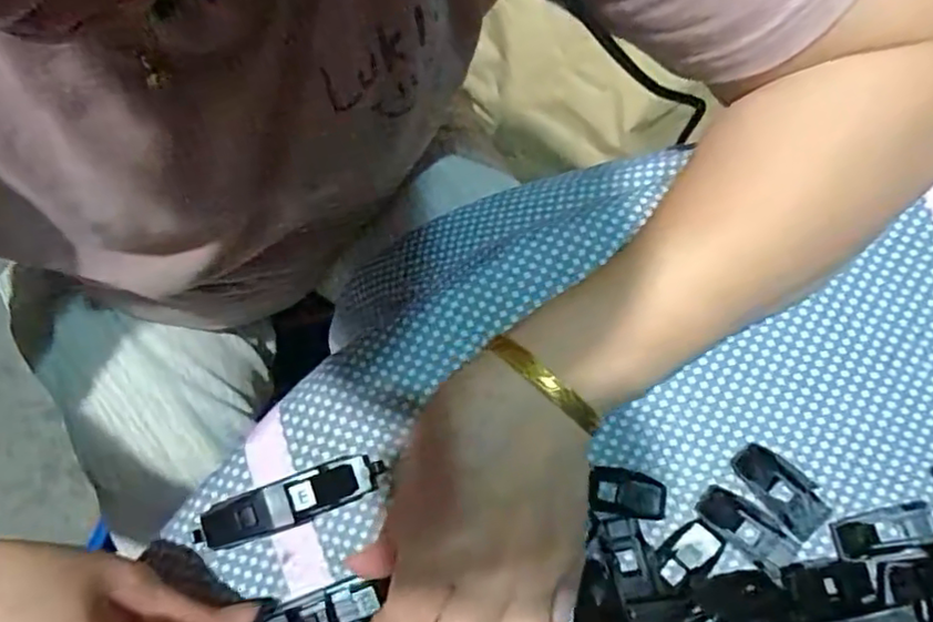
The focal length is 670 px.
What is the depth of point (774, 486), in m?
0.281
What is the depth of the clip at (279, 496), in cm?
27.9
